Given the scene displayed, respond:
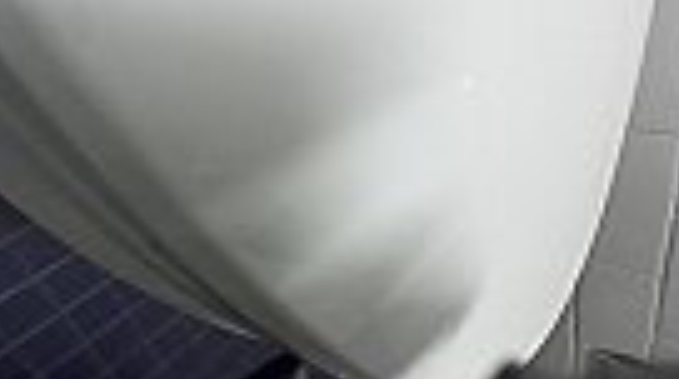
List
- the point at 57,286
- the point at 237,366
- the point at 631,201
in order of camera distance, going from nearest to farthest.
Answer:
the point at 631,201
the point at 57,286
the point at 237,366

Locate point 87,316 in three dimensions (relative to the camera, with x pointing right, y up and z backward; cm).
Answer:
(-28.9, -14.7, -52.5)

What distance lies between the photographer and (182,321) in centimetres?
61.5

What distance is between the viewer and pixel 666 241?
41.2 cm

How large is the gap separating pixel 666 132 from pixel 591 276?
19.0 centimetres

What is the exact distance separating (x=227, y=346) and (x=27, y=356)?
0.259 m

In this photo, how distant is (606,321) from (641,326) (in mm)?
37

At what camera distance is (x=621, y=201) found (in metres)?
0.424

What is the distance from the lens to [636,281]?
0.454m

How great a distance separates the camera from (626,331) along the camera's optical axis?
1.612 feet

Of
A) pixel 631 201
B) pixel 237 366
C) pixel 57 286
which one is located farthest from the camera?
pixel 237 366

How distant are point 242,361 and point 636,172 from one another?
23.50 inches

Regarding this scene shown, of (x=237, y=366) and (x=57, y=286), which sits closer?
(x=57, y=286)

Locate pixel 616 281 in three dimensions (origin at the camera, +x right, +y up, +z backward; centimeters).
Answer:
(30.0, -10.0, -47.0)

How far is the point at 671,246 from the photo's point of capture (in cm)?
41.3

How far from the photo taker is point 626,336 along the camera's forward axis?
1.622ft

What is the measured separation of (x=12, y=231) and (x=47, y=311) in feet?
0.318

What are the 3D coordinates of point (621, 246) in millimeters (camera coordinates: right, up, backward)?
(290, -59, -447)

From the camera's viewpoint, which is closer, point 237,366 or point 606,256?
point 606,256

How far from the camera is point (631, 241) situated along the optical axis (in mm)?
436

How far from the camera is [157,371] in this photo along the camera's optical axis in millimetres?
601

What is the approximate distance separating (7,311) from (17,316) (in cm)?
1.1
